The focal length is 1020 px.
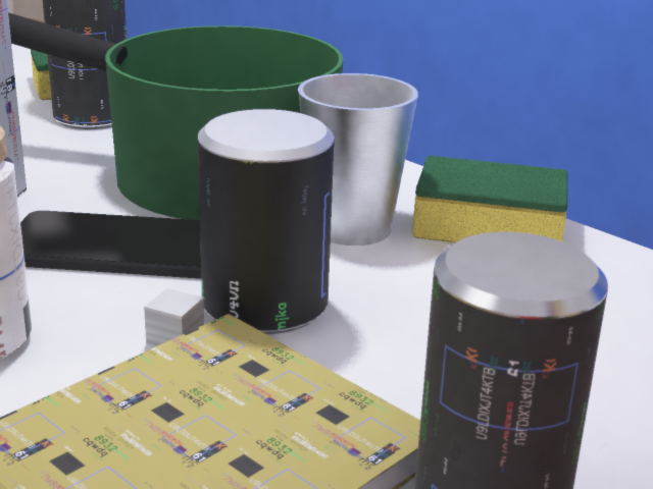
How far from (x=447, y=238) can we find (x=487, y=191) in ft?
0.137

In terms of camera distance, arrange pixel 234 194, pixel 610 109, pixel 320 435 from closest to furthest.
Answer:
pixel 320 435, pixel 234 194, pixel 610 109

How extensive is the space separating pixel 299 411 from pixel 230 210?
0.119 metres

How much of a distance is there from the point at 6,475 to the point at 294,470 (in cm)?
12.2

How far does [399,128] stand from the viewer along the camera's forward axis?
643 mm

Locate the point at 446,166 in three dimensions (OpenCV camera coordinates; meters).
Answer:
(0.083, -0.054, 0.711)

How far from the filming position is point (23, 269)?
54.0cm

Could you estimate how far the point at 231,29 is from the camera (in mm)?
810

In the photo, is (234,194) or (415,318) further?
(415,318)

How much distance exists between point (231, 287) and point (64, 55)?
0.955 feet

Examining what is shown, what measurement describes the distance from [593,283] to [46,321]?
1.074 ft

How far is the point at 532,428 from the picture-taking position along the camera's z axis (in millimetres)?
384

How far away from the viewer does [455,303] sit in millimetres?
376

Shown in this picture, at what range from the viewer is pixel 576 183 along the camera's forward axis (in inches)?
41.17

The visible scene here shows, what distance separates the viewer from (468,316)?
0.373 meters

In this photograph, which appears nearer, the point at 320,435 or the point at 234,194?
the point at 320,435

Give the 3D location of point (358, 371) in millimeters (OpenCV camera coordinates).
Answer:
(17, 67, 542)

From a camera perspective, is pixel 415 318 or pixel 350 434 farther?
pixel 415 318

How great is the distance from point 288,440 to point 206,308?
0.143m

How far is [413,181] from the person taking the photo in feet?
2.563

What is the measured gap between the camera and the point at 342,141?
2.091 ft

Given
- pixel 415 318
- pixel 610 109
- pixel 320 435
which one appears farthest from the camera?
pixel 610 109

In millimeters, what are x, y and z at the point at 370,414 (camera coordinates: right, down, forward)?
(21, 80, 480)
